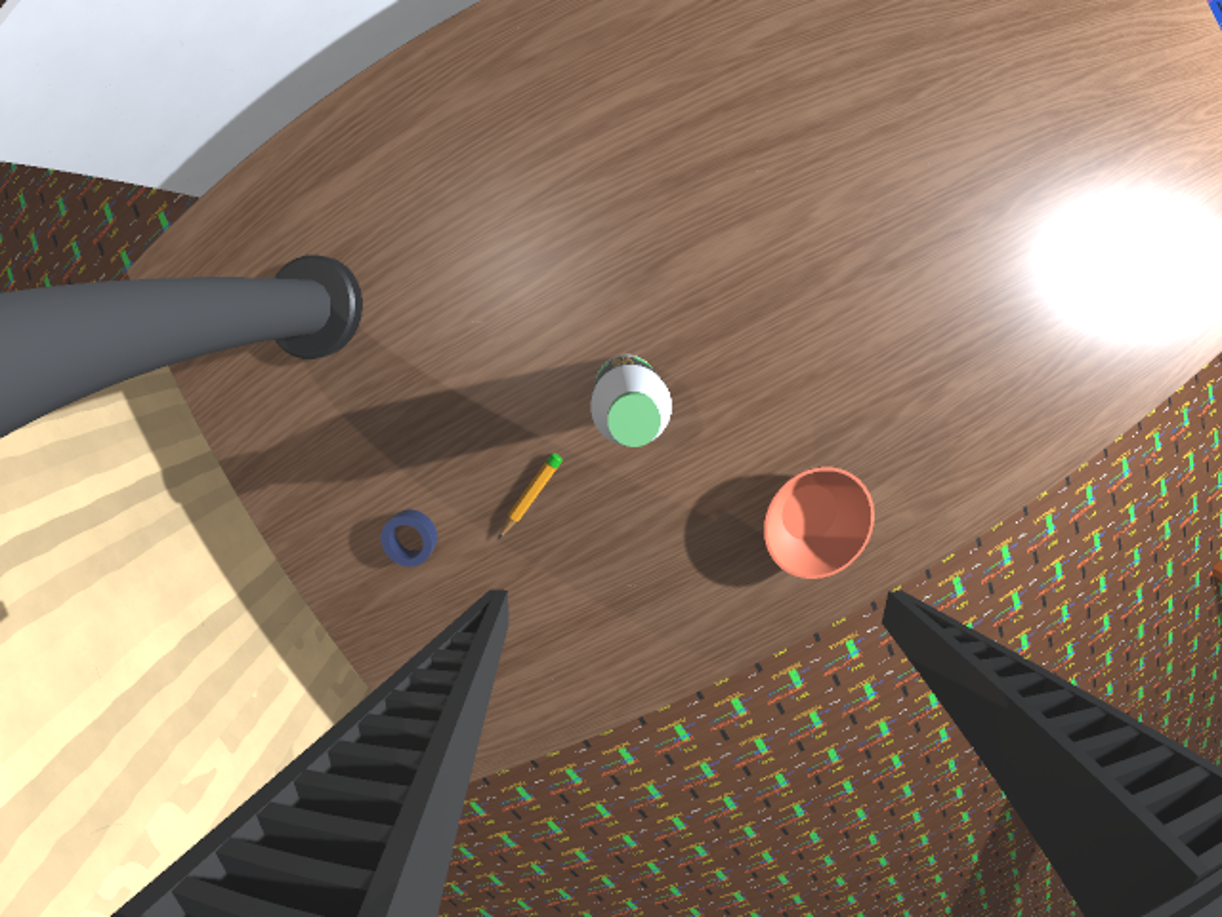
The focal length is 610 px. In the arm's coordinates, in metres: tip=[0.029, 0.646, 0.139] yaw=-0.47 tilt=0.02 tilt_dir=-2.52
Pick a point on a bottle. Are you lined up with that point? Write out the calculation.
Bottle: at (631, 407)
Spot straight below the gripper: (648, 429)
Offset right in the picture ≈ -0.009 m
Offset up in the picture ≈ 0.012 m
Picture right, in the arm's axes = (cos(yaw), sin(yaw)) = (cos(-0.47), sin(-0.47)) = (0.892, -0.453)
Picture up, in the arm's axes = (-sin(yaw), cos(yaw)) = (0.453, 0.892)
Move = offset right × picture right + offset up × picture up = -0.009 × (0.892, -0.453) + 0.012 × (0.453, 0.892) = (-0.003, 0.015) m
Goal = tip + move = (0.029, 0.646) + (-0.003, 0.015) = (0.026, 0.661) m
Length of the move = √((-0.003)² + 0.015²) = 0.015 m
Lined up (within 0.02 m)? 0.015 < 0.02, so yes
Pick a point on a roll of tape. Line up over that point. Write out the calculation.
Roll of tape: at (398, 549)
Spot straight below the gripper: (648, 429)
Offset right in the picture ≈ -0.207 m
Offset up in the picture ≈ -0.144 m
Picture right, in the arm's axes = (cos(yaw), sin(yaw)) = (cos(-0.47), sin(-0.47)) = (0.892, -0.453)
Picture up, in the arm's axes = (-sin(yaw), cos(yaw)) = (0.453, 0.892)
Move = offset right × picture right + offset up × picture up = -0.207 × (0.892, -0.453) + (-0.144) × (0.453, 0.892) = (-0.250, -0.035) m
Goal = tip + move = (0.029, 0.646) + (-0.250, -0.035) = (-0.221, 0.611) m
Length of the move = √((-0.250)² + (-0.035)²) = 0.252 m
Lined up to begin with (within 0.02 m)? 0.252 ≥ 0.02, so no
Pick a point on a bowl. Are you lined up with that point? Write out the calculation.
Bowl: at (818, 522)
Spot straight below the gripper: (648, 429)
Offset right in the picture ≈ 0.170 m
Offset up in the picture ≈ -0.110 m
Picture right, in the arm's axes = (cos(yaw), sin(yaw)) = (cos(-0.47), sin(-0.47)) = (0.892, -0.453)
Picture up, in the arm's axes = (-sin(yaw), cos(yaw)) = (0.453, 0.892)
Move = offset right × picture right + offset up × picture up = 0.170 × (0.892, -0.453) + (-0.110) × (0.453, 0.892) = (0.102, -0.175) m
Goal = tip + move = (0.029, 0.646) + (0.102, -0.175) = (0.131, 0.471) m
Length of the move = √(0.102² + (-0.175)²) = 0.203 m
Lined up (within 0.02 m)? 0.203 ≥ 0.02, so no
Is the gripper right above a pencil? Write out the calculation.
Pencil: at (531, 491)
Spot straight below the gripper: (648, 429)
Offset right in the picture ≈ -0.084 m
Offset up in the picture ≈ -0.086 m
Picture right, in the arm's axes = (cos(yaw), sin(yaw)) = (cos(-0.47), sin(-0.47)) = (0.892, -0.453)
Picture up, in the arm's axes = (-sin(yaw), cos(yaw)) = (0.453, 0.892)
Move = offset right × picture right + offset up × picture up = -0.084 × (0.892, -0.453) + (-0.086) × (0.453, 0.892) = (-0.114, -0.039) m
Goal = tip + move = (0.029, 0.646) + (-0.114, -0.039) = (-0.085, 0.607) m
Length of the move = √((-0.114)² + (-0.039)²) = 0.120 m
Lined up (within 0.02 m)? 0.120 ≥ 0.02, so no
